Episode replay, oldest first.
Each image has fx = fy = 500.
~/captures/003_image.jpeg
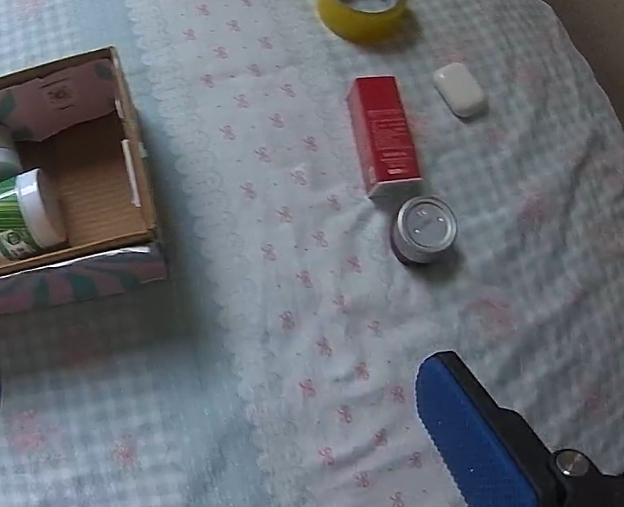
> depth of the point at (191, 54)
45.4 cm
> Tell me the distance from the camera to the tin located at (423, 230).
40.5 cm
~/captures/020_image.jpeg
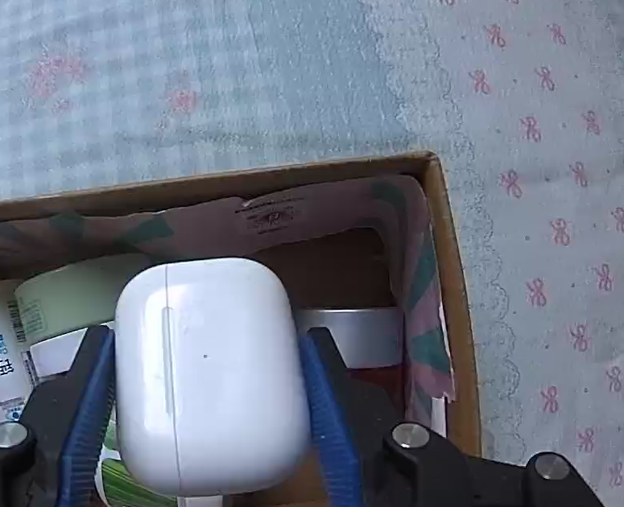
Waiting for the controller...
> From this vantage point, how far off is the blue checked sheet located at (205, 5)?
26.5 cm
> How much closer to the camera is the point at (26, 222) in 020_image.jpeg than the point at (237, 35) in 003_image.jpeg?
30.1 cm
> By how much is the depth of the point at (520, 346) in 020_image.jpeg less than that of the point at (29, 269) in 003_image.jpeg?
5.1 cm
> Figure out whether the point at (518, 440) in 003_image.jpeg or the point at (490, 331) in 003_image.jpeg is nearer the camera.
The point at (518, 440) in 003_image.jpeg
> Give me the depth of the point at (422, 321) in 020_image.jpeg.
18.9 cm
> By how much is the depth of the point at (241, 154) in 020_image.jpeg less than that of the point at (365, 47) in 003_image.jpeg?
22.8 cm
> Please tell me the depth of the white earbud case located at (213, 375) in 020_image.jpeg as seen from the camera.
11.0 cm
